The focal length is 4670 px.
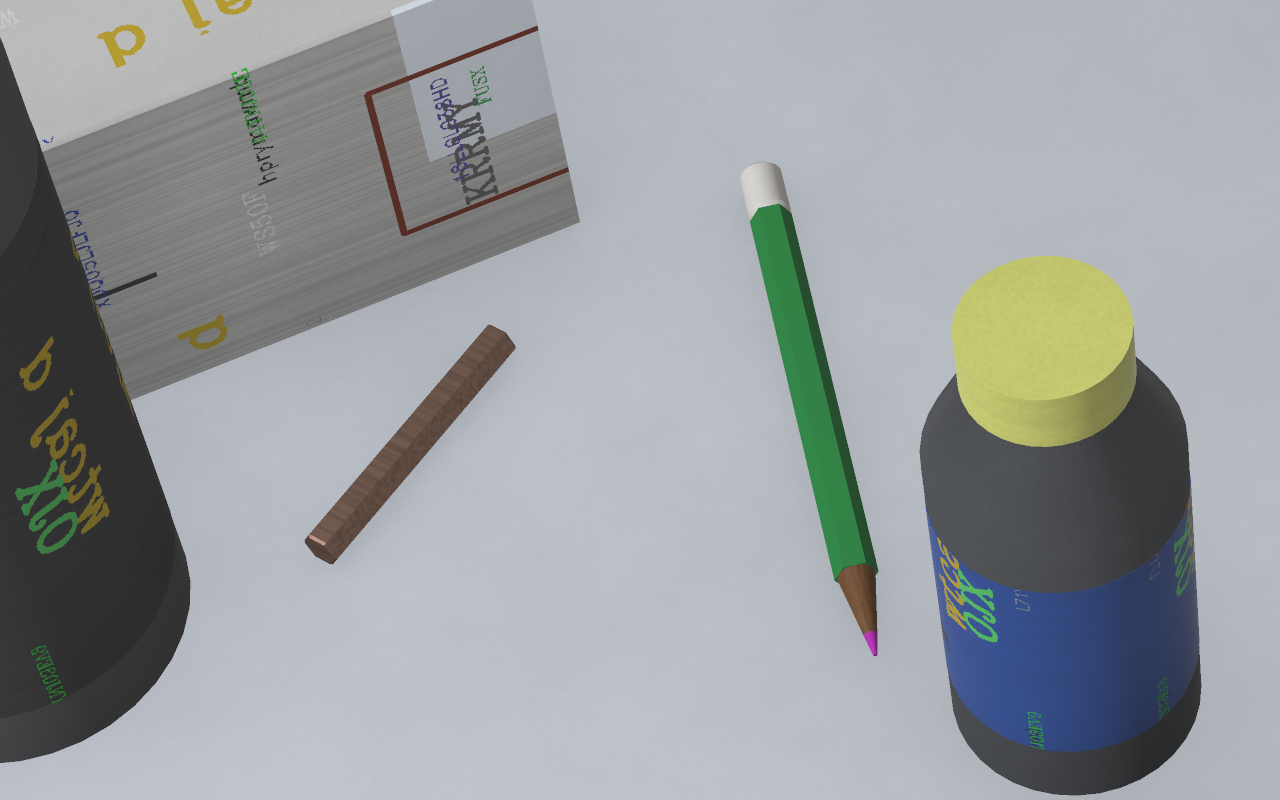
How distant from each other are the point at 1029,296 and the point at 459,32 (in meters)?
0.156

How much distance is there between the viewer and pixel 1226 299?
2.979ft

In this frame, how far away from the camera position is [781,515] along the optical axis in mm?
891

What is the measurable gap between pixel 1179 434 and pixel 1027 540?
3.3 centimetres

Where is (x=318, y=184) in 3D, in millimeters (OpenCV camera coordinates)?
(-62, -42, 900)

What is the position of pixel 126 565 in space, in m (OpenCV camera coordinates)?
(-0.094, 0.030, 0.859)

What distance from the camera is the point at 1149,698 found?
827 millimetres

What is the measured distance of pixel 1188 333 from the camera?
0.904 metres

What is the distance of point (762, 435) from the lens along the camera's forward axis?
0.902m

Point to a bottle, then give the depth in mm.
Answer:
[1061, 534], 783 mm

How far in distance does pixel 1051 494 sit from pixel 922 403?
12.5cm

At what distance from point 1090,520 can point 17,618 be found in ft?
0.653

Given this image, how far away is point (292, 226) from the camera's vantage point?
906mm

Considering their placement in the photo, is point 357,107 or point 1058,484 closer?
point 1058,484

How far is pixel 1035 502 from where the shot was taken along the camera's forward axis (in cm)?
78.0

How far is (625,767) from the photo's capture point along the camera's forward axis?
0.861 meters

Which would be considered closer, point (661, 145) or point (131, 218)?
point (131, 218)

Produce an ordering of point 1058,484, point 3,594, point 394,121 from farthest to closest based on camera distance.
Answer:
point 394,121
point 3,594
point 1058,484
